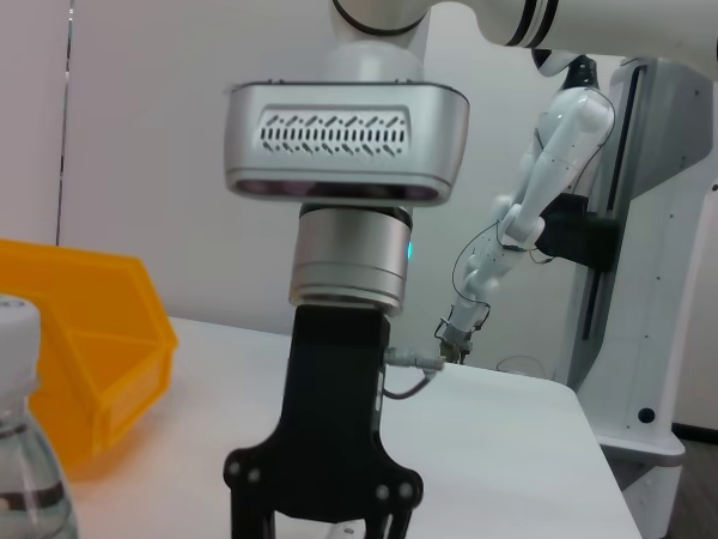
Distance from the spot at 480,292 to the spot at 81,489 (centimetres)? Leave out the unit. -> 148.5
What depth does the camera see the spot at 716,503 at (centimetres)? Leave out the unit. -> 225.4
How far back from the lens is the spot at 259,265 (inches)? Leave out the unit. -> 32.8
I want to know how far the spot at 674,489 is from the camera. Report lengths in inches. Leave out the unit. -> 76.4
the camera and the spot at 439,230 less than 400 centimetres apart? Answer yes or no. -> Yes
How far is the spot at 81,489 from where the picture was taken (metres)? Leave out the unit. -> 0.437
